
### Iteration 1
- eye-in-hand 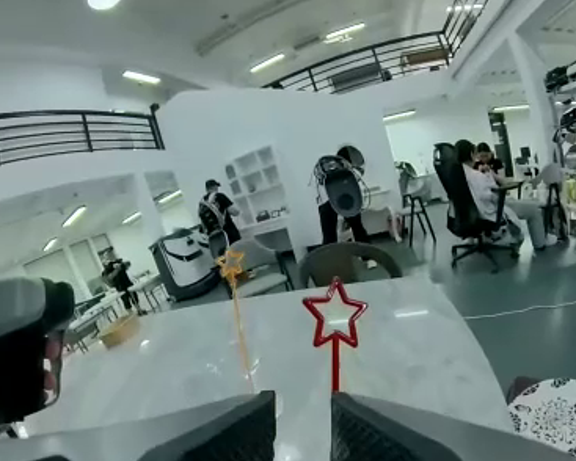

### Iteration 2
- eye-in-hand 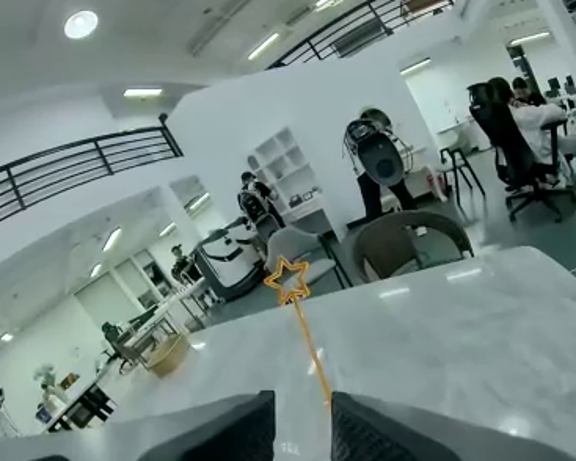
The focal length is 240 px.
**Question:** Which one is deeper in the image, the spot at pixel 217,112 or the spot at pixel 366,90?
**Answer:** The spot at pixel 217,112

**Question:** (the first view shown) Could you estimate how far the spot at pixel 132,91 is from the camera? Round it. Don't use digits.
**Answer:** Five hundred thirty-four centimetres

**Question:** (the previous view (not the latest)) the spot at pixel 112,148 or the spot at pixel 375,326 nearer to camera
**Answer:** The spot at pixel 375,326

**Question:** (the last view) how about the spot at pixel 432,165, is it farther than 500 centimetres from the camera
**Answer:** Nope

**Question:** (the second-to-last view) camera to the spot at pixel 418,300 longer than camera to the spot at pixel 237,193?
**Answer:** Nope

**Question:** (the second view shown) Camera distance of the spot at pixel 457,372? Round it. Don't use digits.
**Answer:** Twenty-one centimetres

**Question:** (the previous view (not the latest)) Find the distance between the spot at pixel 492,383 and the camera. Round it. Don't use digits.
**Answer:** Nineteen centimetres

